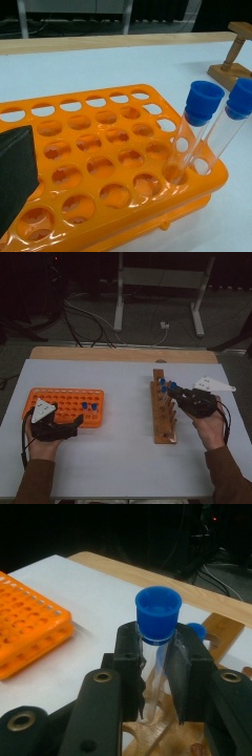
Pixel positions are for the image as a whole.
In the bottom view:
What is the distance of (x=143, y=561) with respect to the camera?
1626mm

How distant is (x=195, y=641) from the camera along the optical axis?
0.273 ft

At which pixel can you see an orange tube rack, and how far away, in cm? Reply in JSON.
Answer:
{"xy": [8, 623], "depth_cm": 31.7}

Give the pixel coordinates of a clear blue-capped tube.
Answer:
(159, 616)

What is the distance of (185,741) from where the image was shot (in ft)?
0.690

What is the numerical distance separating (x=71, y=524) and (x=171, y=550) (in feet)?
2.153

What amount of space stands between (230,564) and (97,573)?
174.8 cm

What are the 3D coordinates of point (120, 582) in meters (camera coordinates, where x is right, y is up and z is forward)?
(-0.012, 0.101, 0.483)

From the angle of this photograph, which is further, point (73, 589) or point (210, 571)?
point (210, 571)

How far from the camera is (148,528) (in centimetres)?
145.9

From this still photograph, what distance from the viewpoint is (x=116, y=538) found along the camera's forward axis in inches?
63.50

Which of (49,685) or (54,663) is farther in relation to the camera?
(54,663)

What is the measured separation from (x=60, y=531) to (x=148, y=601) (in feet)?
4.657

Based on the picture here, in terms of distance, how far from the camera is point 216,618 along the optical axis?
0.234m

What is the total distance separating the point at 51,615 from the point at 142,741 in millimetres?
238

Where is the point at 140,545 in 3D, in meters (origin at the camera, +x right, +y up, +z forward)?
(0.098, 0.582, 1.567)

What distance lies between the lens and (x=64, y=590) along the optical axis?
0.471m

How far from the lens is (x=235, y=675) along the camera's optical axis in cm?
6.9

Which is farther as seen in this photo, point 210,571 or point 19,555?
point 210,571
